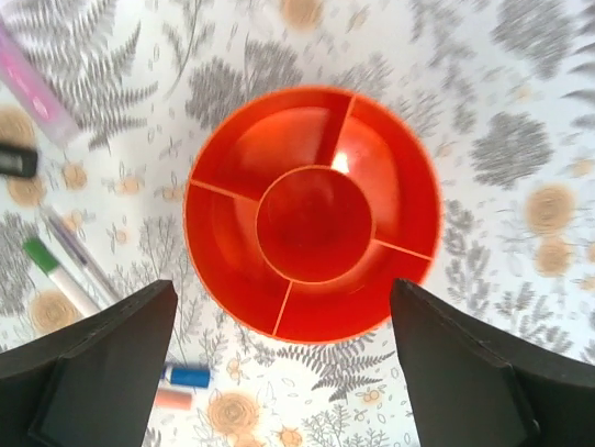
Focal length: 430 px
Question: what depth is the point at <40, 179> at
1. 21.9 centimeters 2. 32.7 centimeters 3. 48.9 centimeters
Answer: 2. 32.7 centimeters

Question: what depth is the point at <126, 283> at
1. 154.8 centimeters 2. 73.1 centimeters 3. 34.5 centimeters 4. 327.6 centimeters
Answer: 3. 34.5 centimeters

Question: what depth is the point at <421, 176> at
1. 7.5 centimeters 2. 14.1 centimeters 3. 26.4 centimeters 4. 49.5 centimeters
Answer: 3. 26.4 centimeters

Question: what depth is the point at <352, 57> at
1. 7.8 centimeters 2. 15.9 centimeters 3. 32.4 centimeters 4. 65.8 centimeters
Answer: 3. 32.4 centimeters

Question: what depth is the point at <229, 383> at
1. 23.7 centimeters 2. 36.5 centimeters
Answer: 2. 36.5 centimeters

Question: what depth is the point at <516, 159> at
1. 5.2 centimeters 2. 34.3 centimeters 3. 18.3 centimeters 4. 9.8 centimeters
Answer: 2. 34.3 centimeters

Question: What is the distance between the point at <229, 383> and the point at <421, 176>, measured point to point?
1. 12.7 centimeters 2. 23.6 centimeters
Answer: 2. 23.6 centimeters

Question: How far is the point at <343, 417> from where the picture was taken?
1. 37.7 centimeters 2. 21.4 centimeters
Answer: 1. 37.7 centimeters

